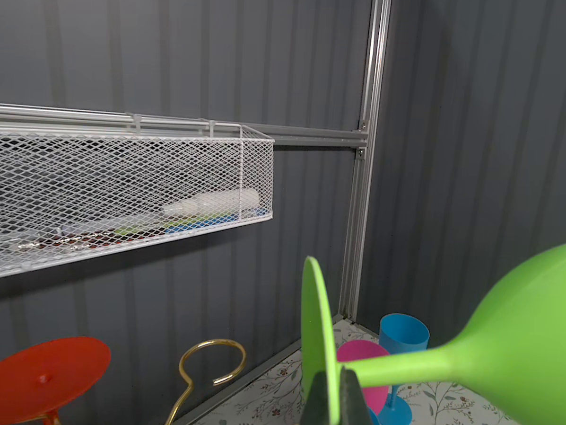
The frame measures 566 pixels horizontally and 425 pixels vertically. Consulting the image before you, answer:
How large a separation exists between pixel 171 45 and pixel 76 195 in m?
0.225

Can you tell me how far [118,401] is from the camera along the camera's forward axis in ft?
1.722

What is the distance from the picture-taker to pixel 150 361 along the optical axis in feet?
1.786

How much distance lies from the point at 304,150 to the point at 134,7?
35.4 centimetres

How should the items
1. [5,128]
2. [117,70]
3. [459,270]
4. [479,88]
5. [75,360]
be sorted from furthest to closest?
[459,270] → [479,88] → [117,70] → [5,128] → [75,360]

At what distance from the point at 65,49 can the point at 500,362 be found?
0.468 meters

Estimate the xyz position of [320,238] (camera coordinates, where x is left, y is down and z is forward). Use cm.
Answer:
(-9.6, 6.0, 77.2)

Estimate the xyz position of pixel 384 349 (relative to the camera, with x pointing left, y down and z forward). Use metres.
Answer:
(-0.159, 0.199, 0.477)

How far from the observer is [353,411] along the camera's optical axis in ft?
0.242

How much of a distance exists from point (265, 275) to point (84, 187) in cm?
39.0

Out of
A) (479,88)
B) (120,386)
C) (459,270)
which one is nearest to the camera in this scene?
(120,386)

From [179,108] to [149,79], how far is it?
4.9 centimetres

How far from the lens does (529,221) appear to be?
1.772 feet

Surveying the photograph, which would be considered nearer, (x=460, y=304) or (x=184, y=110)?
(x=184, y=110)

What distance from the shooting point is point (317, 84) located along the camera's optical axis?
0.646m

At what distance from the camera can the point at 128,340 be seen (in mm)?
513

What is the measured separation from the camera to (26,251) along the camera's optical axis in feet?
1.021

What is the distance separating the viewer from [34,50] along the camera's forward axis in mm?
368

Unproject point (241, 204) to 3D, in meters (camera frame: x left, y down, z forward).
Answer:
(0.051, -0.010, 0.438)

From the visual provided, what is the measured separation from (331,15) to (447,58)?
0.835 feet

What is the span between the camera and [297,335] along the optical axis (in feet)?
2.614

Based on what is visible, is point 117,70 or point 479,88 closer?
point 117,70
